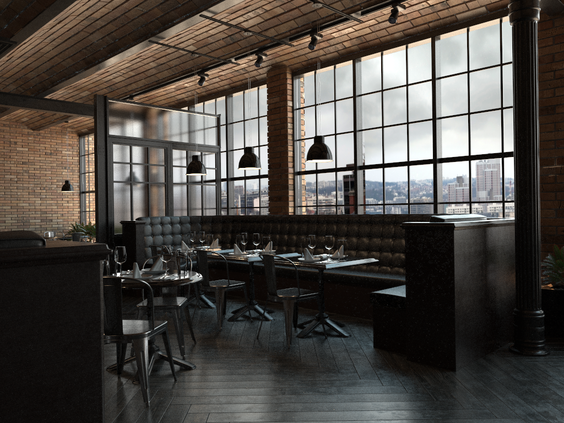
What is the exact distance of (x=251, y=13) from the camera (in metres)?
5.98

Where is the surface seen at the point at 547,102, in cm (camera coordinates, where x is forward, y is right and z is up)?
(511, 277, 114)

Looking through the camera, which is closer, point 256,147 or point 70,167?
point 256,147

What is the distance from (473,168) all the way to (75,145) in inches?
446

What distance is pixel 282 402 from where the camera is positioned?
322 centimetres

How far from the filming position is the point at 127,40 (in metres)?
6.44

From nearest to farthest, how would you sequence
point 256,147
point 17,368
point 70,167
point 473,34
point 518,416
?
point 17,368, point 518,416, point 473,34, point 256,147, point 70,167

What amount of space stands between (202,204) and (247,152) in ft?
10.6

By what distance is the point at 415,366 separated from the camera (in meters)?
3.92

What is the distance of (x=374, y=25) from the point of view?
20.9ft

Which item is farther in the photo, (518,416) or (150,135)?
(150,135)

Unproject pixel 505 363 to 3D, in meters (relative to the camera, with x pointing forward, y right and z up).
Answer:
(3.96, 1.81, -1.23)

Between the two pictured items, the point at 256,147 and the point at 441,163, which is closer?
the point at 441,163

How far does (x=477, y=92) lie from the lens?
583 cm

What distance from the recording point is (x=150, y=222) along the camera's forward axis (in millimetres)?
7622

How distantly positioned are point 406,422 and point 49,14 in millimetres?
5393

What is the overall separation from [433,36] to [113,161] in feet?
16.4

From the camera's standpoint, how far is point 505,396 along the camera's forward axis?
3268mm

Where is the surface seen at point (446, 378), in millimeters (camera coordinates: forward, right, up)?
(3646, 1227, -1244)

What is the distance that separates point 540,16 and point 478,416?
4.24 meters

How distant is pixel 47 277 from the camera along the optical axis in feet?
5.45

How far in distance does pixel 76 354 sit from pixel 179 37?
583cm

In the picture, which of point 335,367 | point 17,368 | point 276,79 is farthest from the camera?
point 276,79
